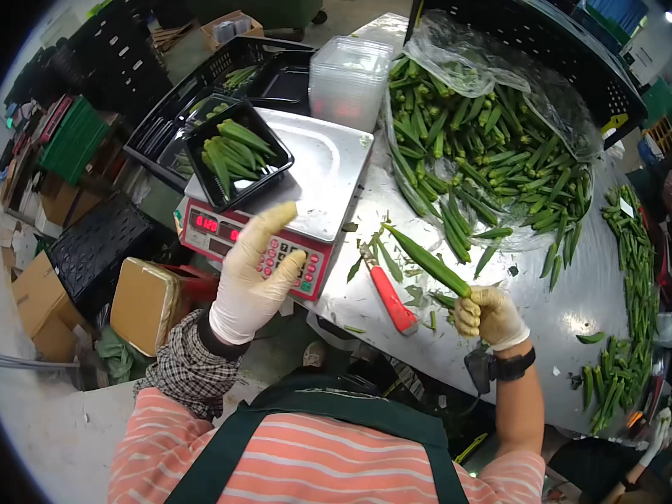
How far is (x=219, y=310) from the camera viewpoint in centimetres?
21.9

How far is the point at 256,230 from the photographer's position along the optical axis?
0.227 metres

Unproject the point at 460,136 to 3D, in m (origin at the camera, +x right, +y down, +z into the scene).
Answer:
(0.265, -0.253, 0.471)

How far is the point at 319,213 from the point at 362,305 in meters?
0.186

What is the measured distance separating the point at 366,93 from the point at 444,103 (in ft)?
0.551

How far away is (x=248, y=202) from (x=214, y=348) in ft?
0.766

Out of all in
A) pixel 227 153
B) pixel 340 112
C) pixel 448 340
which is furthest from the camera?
pixel 340 112

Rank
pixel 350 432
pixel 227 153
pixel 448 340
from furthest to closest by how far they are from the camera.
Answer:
pixel 448 340, pixel 227 153, pixel 350 432

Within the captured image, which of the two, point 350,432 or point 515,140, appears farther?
point 515,140

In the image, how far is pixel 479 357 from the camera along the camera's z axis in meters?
0.294

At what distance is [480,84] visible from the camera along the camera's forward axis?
368 mm

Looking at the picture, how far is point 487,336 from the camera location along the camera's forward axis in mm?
288

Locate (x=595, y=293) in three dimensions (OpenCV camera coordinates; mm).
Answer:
(758, 121, 456)

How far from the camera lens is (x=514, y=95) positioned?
41.7 cm

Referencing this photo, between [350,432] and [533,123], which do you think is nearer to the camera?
[350,432]

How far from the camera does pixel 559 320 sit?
43.7 cm

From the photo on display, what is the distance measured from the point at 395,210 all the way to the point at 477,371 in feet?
1.115

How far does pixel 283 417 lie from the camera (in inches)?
7.99

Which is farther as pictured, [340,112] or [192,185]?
[340,112]

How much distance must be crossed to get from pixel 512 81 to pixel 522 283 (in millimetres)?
471

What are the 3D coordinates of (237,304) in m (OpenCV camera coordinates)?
(-0.088, 0.045, 0.213)

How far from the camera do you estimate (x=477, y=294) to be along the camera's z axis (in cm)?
28.1

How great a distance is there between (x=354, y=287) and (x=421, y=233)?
171mm
